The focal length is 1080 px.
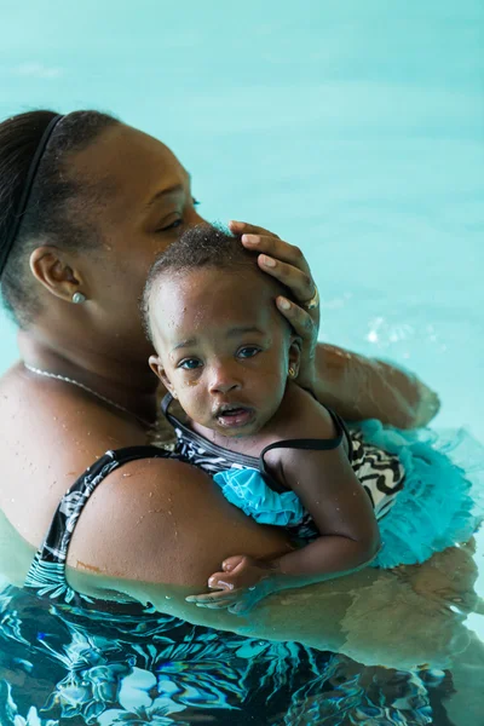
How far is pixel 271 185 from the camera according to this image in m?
5.76

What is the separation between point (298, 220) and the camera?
213 inches

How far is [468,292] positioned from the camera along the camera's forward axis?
4730mm

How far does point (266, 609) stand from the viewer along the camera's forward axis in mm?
2066

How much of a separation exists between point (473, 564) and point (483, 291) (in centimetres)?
253

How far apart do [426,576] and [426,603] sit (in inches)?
4.7

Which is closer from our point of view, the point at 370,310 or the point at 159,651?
the point at 159,651

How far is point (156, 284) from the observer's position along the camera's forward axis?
6.93ft

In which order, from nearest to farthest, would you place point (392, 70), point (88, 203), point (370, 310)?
point (88, 203) < point (370, 310) < point (392, 70)

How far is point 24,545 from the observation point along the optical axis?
2389 mm

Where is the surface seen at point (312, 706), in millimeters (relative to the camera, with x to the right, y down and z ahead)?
(132, 640, 2014)

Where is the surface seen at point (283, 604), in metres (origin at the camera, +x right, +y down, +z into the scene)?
(0.08, 0.46, 2.07)

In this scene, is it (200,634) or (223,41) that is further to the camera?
(223,41)

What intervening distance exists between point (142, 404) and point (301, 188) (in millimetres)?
3224

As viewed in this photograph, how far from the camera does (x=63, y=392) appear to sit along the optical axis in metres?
2.46

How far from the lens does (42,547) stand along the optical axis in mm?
2195

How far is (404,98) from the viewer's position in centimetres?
646

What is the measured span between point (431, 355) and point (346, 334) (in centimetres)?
36

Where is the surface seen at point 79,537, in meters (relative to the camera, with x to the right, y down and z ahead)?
(-0.32, 0.34, 2.12)

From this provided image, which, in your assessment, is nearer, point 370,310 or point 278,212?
point 370,310

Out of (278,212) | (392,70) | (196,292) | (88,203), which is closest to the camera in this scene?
(196,292)

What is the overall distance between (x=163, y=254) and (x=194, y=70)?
5.07 meters

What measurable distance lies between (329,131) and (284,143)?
0.97ft
